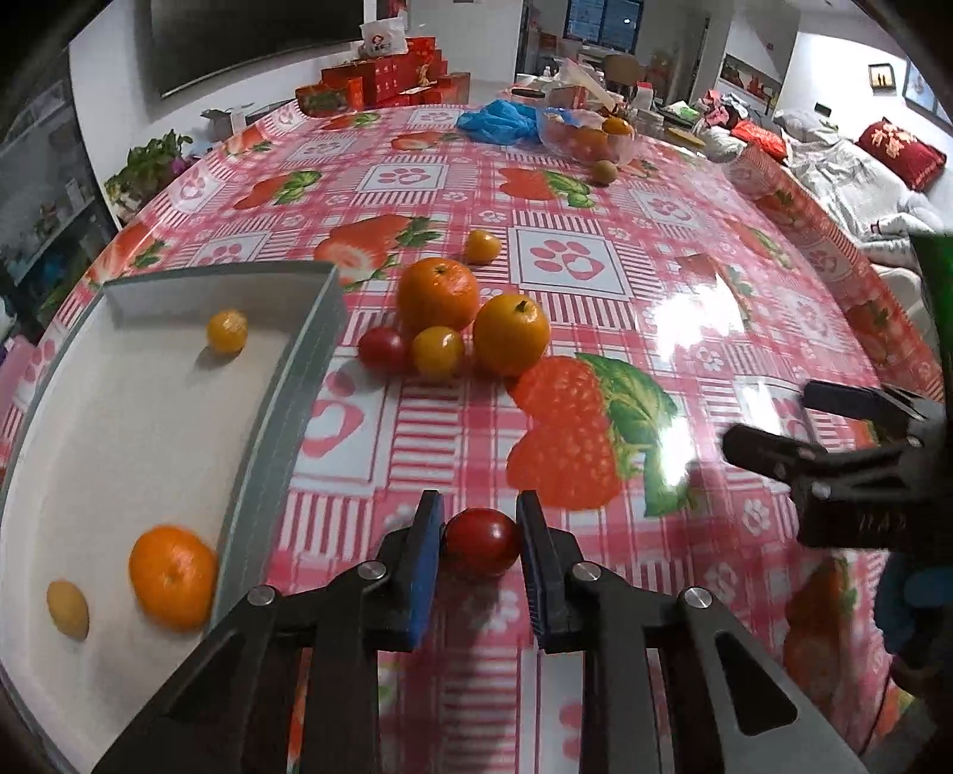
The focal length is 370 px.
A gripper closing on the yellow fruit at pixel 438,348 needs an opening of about 0.9 inches.
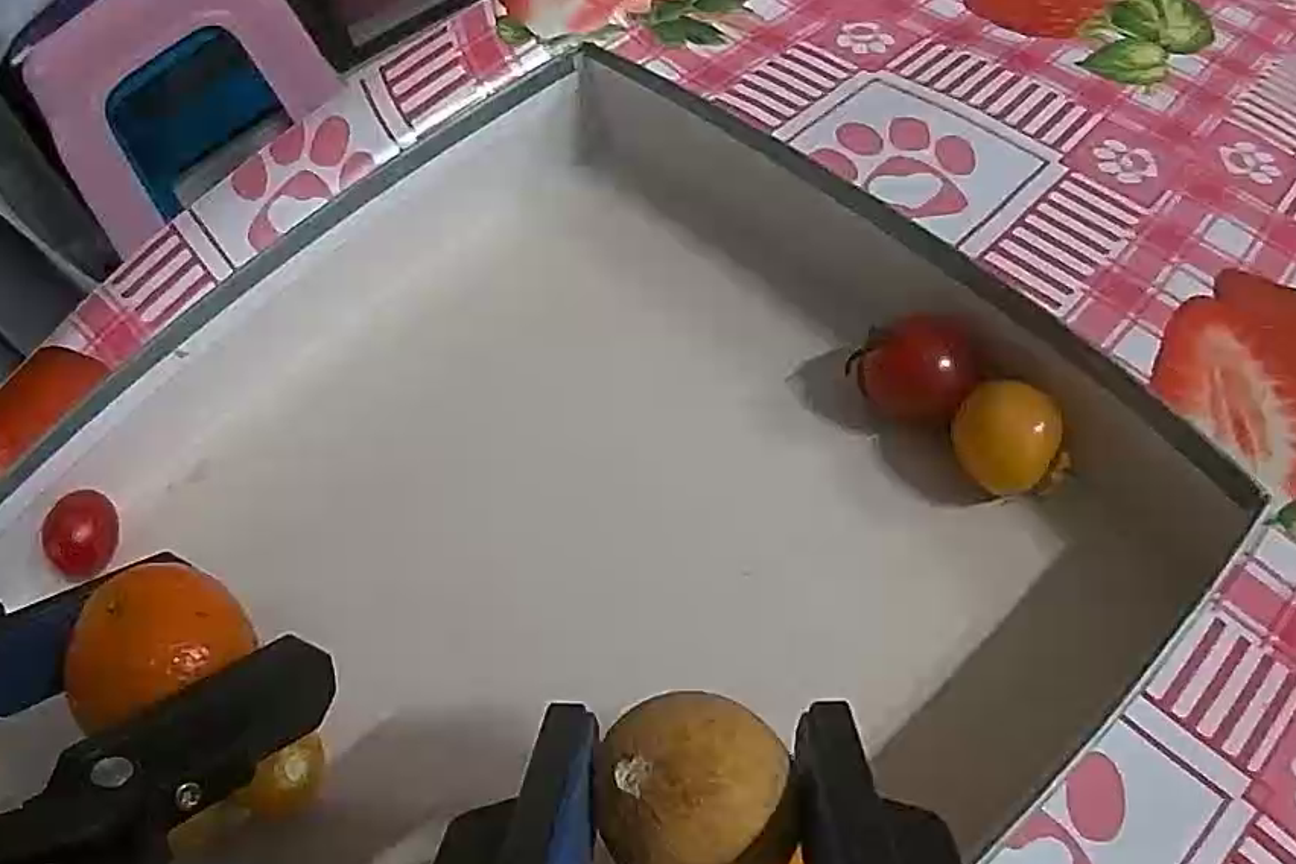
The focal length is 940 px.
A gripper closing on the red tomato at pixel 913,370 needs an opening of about 0.9 inches.
